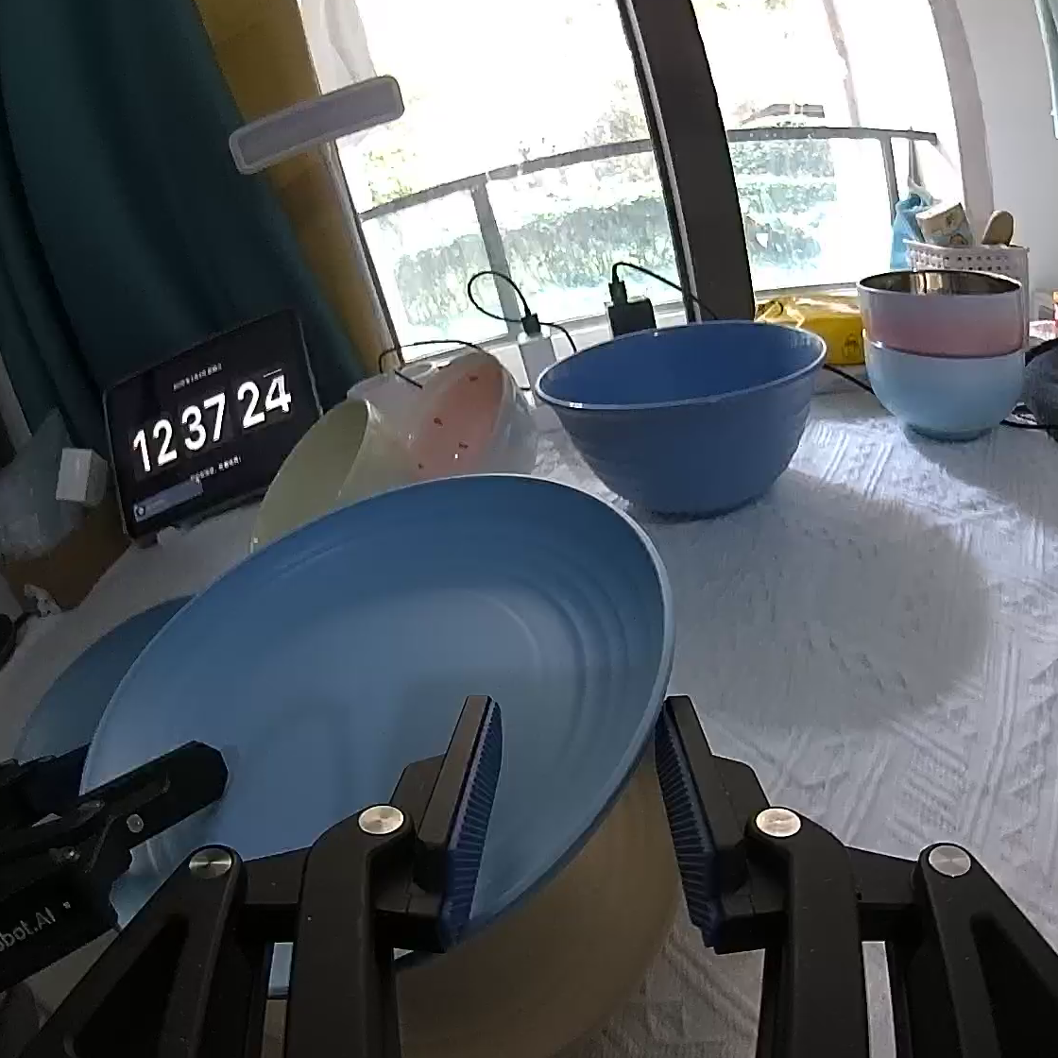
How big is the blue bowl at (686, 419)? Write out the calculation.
Real span: about 12.1 cm
Edge pixels: (570, 437), (809, 404)
Span in pixels = sqrt((809 - 570)^2 + (437 - 404)^2) = 241 px
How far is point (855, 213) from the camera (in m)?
1.743
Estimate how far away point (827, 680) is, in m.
0.204
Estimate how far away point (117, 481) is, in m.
0.459
